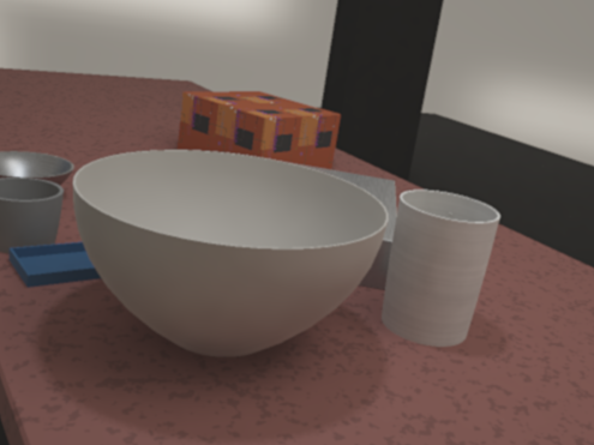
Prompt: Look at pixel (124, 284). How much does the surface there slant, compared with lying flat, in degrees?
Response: ~64°

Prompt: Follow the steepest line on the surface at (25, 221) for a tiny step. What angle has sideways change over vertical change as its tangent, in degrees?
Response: ~4°

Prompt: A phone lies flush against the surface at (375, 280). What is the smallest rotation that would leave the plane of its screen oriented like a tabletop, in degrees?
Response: ~90°

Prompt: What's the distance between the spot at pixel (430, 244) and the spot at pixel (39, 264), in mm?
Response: ~318 mm

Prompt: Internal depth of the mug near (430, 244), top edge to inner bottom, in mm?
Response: ~99 mm

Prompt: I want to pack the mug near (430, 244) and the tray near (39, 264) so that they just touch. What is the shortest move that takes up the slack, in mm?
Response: ~221 mm

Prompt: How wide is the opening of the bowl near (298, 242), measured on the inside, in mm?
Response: ~213 mm

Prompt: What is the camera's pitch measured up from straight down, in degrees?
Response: ~71°

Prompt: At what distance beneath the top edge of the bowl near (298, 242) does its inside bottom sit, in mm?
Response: ~107 mm

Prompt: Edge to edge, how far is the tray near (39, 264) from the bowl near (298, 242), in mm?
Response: ~44 mm

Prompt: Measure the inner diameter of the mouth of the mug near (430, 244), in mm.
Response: ~76 mm

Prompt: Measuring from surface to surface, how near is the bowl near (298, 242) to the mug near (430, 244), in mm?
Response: ~26 mm

